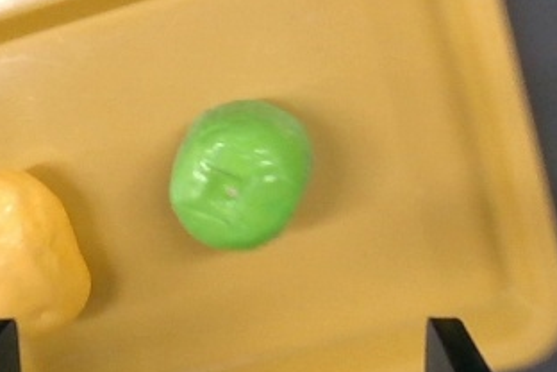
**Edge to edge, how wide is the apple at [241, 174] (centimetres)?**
I'd say 6.2 cm.

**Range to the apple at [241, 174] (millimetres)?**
Maybe 312 mm.

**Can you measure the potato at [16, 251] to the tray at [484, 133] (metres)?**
The distance is about 0.246 m.

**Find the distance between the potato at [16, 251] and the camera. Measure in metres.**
Depth: 0.343 m.

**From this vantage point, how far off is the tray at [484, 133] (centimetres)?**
Close to 36.1 cm.

